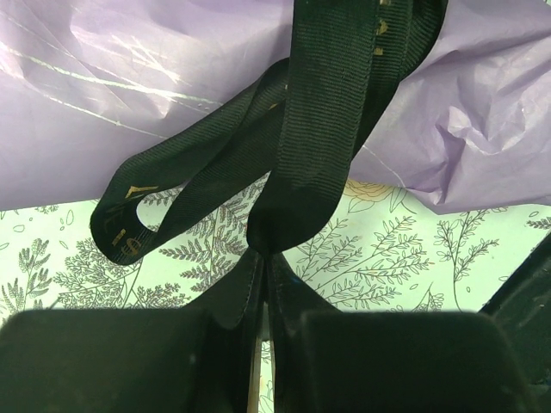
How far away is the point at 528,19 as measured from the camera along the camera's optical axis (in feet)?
0.378

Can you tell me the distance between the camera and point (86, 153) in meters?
0.101

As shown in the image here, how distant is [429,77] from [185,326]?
147 mm

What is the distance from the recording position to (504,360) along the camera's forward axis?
3.1 centimetres

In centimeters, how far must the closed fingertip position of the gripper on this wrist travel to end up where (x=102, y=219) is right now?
6.7

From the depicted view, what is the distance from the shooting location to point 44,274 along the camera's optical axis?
0.764ft

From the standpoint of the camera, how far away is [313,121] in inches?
3.78

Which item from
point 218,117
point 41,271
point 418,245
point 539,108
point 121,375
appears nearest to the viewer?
point 121,375

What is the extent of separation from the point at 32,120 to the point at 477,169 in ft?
0.548

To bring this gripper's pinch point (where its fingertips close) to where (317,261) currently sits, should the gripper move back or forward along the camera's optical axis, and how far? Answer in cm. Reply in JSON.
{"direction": "forward", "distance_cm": 6.3}

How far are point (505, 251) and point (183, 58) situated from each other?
0.686 ft

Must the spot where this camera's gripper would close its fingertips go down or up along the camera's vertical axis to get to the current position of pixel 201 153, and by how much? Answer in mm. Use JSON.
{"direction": "up", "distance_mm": 36}

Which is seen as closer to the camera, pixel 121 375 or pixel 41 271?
pixel 121 375

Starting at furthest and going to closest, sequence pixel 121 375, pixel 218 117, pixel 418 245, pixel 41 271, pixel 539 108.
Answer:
1. pixel 41 271
2. pixel 418 245
3. pixel 539 108
4. pixel 218 117
5. pixel 121 375

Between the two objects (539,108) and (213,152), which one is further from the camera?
(539,108)

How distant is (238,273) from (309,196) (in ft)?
0.106

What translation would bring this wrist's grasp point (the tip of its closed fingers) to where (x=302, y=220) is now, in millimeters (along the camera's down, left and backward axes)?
(-14, -13, 37)

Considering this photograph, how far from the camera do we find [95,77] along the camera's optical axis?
9.6 centimetres

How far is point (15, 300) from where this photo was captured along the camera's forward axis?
24.2 centimetres

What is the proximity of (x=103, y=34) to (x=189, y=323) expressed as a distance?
0.096 m

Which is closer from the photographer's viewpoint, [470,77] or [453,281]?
[470,77]

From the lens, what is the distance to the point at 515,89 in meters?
0.133

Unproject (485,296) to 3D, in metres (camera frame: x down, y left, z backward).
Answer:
(0.055, -0.137, -0.211)

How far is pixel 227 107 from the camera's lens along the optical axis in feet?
0.337

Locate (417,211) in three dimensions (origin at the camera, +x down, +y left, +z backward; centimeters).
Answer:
(0.1, -8.8, -19.9)

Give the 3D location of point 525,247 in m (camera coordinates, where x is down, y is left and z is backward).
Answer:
(0.023, -0.154, -0.200)

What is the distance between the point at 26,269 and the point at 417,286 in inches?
10.41
